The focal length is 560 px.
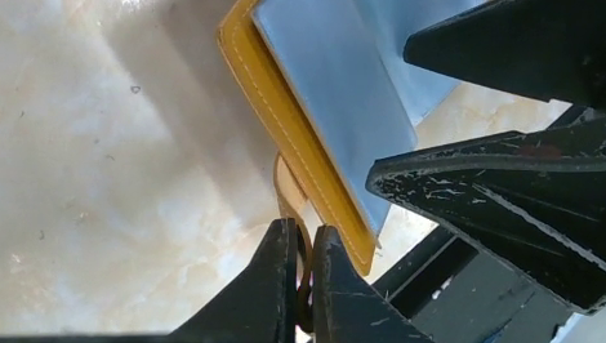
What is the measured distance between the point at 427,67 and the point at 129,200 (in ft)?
0.422

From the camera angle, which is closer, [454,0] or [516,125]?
[454,0]

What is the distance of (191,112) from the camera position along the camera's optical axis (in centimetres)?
18.9

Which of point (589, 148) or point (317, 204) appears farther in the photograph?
point (317, 204)

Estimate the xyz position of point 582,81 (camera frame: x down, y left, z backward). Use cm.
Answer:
(-3.4, -10.6, -21.1)

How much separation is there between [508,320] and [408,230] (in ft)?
0.386

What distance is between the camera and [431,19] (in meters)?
0.233

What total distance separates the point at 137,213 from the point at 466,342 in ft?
0.711

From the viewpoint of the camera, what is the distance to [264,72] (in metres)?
0.157

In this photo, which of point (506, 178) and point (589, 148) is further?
point (506, 178)

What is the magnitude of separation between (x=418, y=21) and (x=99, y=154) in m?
0.136

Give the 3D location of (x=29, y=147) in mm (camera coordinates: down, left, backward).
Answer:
(-7, 79, -160)

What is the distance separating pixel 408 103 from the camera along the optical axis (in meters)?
0.237

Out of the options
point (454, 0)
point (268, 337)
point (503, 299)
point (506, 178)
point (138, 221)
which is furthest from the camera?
point (503, 299)

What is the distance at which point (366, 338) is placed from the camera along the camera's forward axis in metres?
0.075

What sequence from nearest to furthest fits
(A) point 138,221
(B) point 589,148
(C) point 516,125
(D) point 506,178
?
(B) point 589,148
(D) point 506,178
(A) point 138,221
(C) point 516,125

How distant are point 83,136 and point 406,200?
0.339 ft

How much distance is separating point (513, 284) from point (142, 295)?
0.234m

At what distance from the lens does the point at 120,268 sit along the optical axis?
0.186m

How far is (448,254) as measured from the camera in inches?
11.88

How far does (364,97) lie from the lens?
0.194 m

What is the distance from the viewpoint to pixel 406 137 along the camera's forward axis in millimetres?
222

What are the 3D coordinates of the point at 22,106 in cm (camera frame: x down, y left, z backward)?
(-1.8, 7.9, -15.7)
